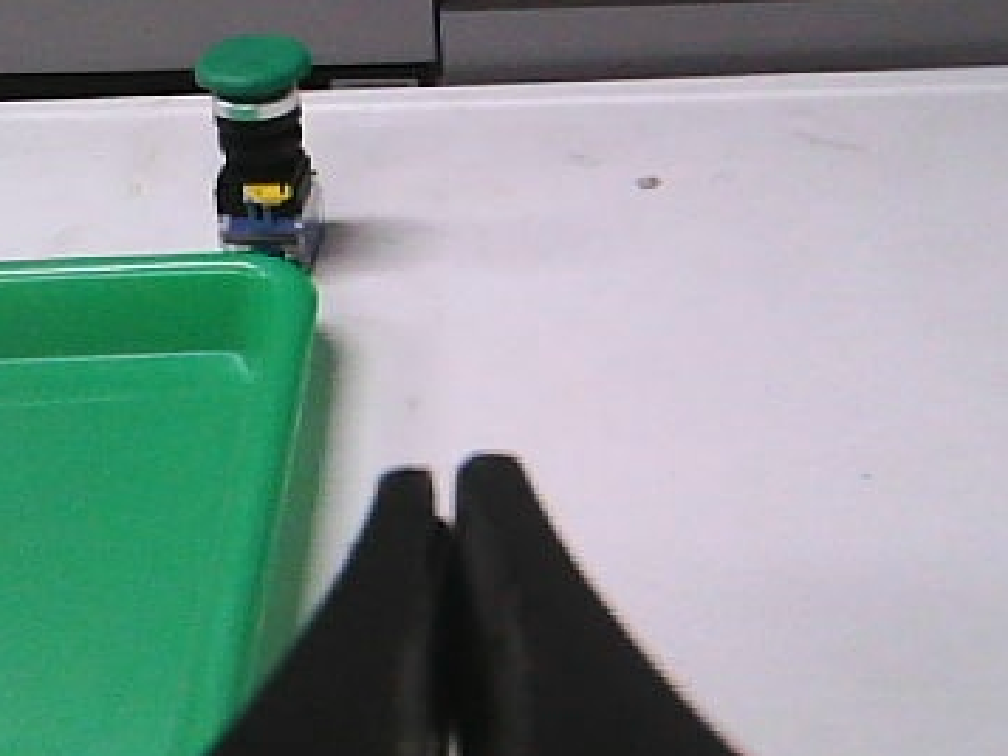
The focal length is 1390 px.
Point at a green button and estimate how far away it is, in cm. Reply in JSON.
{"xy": [252, 66], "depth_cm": 45.0}
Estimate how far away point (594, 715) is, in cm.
7.6
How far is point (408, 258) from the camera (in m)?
0.487
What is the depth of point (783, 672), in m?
0.321
